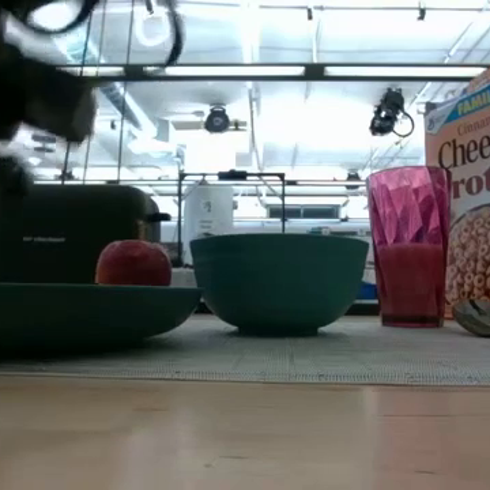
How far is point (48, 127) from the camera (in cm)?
28.9
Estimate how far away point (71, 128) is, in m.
0.281
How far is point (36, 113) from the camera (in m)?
0.276
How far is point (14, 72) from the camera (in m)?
0.261
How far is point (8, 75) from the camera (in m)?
0.260
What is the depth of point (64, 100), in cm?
26.5
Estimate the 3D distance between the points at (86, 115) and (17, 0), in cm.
7.4
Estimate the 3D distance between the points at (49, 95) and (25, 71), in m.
0.021
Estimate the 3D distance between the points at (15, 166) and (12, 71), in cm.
8.5
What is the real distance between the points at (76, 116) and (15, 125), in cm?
5.2
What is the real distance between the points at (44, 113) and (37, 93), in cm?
1.5
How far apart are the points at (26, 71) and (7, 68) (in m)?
0.010
